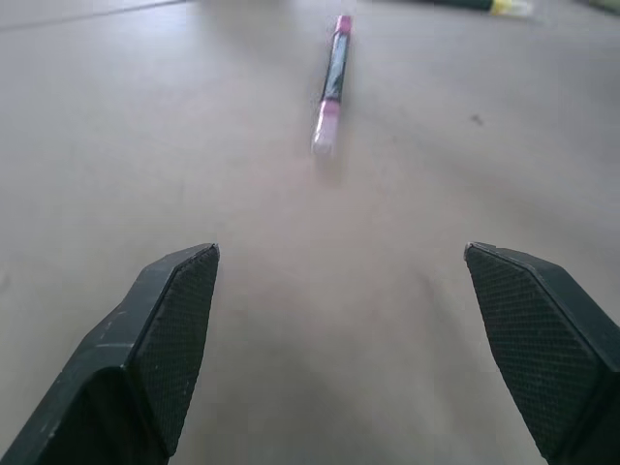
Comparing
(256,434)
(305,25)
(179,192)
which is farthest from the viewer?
(305,25)

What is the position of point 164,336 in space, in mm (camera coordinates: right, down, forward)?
(-25, 18, 66)

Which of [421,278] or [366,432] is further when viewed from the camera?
[421,278]

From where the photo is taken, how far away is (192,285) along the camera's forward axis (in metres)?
0.083

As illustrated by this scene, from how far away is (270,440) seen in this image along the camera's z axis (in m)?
0.081

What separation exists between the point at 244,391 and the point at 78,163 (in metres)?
0.106

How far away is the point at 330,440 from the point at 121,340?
5.4 cm

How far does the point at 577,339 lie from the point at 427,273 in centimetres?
5.9

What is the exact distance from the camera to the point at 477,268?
0.099 meters

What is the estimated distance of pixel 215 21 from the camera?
226 millimetres

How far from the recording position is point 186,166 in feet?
0.465

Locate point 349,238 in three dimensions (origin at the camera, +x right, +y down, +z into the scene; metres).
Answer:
(0.014, 0.002, 0.127)

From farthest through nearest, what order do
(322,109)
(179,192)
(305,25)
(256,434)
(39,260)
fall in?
(305,25), (322,109), (179,192), (39,260), (256,434)

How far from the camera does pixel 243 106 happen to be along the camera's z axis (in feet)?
0.557

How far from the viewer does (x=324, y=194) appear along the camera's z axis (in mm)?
139

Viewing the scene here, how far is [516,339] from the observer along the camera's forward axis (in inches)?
3.04

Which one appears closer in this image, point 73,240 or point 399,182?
point 73,240

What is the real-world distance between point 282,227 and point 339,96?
81mm

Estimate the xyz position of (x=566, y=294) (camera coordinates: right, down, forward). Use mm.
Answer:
(47, 11, 68)

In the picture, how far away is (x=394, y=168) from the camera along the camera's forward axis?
152mm

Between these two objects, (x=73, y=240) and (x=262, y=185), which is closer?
(x=73, y=240)

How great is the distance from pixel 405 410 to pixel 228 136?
0.119 metres
